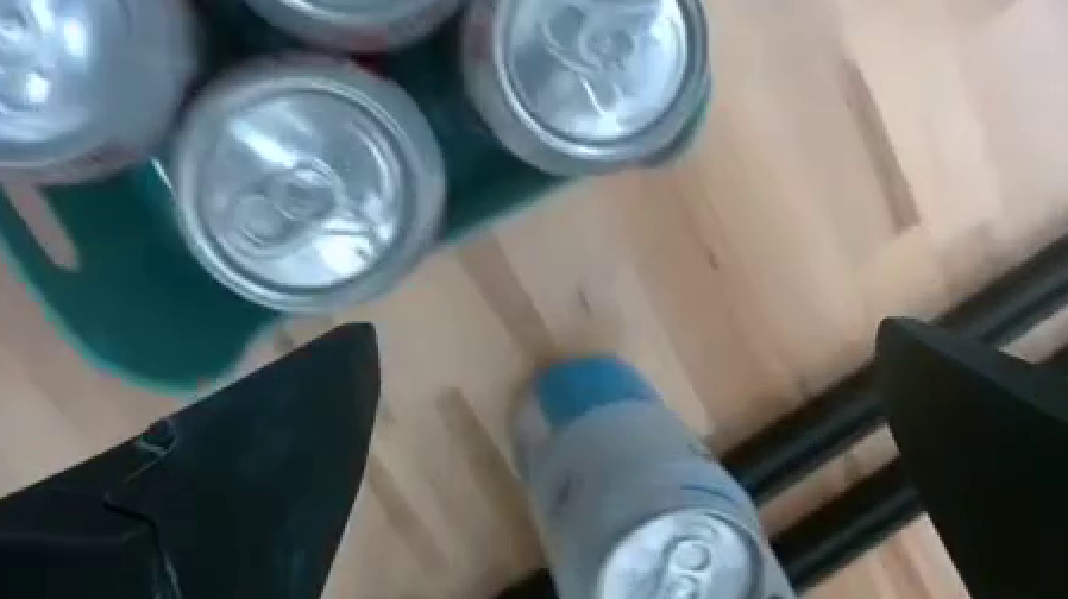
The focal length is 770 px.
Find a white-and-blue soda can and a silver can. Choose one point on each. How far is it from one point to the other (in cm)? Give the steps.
White-and-blue soda can: at (676, 593), depth ≈ 22.0 cm
Silver can: at (20, 13), depth ≈ 15.5 cm
Gap in the image plane ≈ 20.5 cm
Depth gap = 22.0 - 15.5 = 6.5 cm
Distance = sqrt(gap in the image plane^2 + depth gap^2) = sqrt(20.5^2 + 6.5^2) = 21.5 cm
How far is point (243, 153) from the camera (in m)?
0.171
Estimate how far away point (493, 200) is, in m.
0.273
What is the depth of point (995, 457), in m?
0.082
